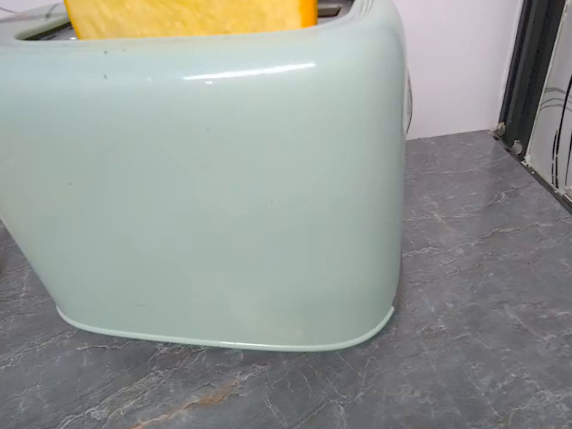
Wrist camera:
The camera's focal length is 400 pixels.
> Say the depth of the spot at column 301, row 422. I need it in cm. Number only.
20.8
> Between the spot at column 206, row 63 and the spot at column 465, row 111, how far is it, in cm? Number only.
40.2
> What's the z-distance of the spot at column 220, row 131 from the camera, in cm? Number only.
16.6
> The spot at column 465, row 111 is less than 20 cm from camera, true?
No
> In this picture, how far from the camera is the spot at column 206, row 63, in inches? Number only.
6.3
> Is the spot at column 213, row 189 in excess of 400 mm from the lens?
No
